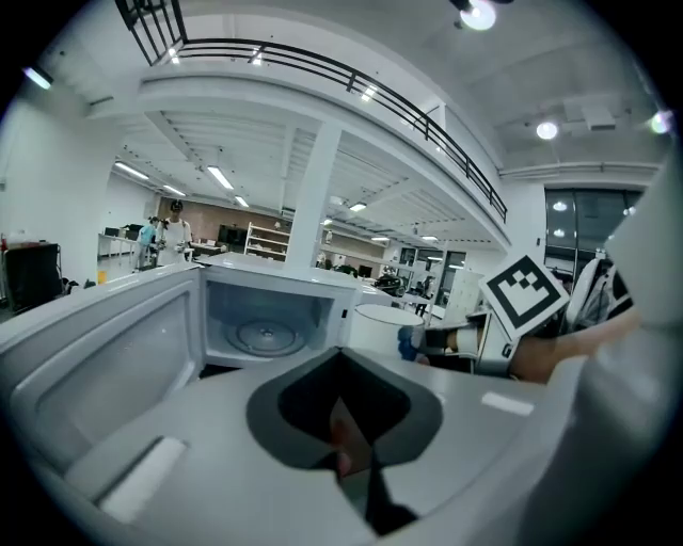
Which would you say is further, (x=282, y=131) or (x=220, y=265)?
(x=282, y=131)

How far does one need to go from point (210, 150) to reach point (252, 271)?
3471 mm

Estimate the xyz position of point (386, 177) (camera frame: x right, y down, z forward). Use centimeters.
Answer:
(79.1, -155.5, 233.9)

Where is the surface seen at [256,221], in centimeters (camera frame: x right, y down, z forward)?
(-260.7, -166.0, 471.9)

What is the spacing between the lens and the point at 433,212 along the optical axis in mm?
3153

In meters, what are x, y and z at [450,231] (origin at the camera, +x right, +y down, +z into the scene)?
(3.217, -1.175, 3.990)

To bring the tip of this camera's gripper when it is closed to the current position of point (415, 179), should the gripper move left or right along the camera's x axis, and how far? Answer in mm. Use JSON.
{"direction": "right", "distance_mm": 995}

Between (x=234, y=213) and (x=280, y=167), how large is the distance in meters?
2.968

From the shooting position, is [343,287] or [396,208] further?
[396,208]

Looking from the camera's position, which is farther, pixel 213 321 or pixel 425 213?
pixel 425 213

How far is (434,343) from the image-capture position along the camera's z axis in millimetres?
152

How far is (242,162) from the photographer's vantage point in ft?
8.095

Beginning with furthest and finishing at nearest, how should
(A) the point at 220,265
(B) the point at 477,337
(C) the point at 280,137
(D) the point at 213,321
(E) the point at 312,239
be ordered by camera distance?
1. (C) the point at 280,137
2. (E) the point at 312,239
3. (D) the point at 213,321
4. (A) the point at 220,265
5. (B) the point at 477,337

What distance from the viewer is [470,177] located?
2343 millimetres

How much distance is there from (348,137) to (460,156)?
8.066ft

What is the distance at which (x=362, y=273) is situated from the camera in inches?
232.98

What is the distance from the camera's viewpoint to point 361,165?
2.184 meters

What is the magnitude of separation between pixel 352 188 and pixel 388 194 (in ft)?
2.560

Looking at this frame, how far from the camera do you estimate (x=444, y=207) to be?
2734 mm

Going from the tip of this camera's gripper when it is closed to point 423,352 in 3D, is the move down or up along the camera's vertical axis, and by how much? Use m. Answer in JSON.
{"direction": "down", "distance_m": 0.033}

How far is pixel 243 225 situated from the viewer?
4.692 meters

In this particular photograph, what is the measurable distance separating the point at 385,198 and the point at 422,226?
2.080m

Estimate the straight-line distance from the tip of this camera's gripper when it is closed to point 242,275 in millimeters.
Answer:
258

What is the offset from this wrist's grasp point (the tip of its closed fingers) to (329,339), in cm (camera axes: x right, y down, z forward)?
(-3.0, 10.9, 26.5)

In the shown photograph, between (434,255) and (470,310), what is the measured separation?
206.1 centimetres

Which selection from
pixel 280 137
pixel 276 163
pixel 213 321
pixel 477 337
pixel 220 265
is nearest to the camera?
pixel 477 337

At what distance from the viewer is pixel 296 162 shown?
7.822 ft
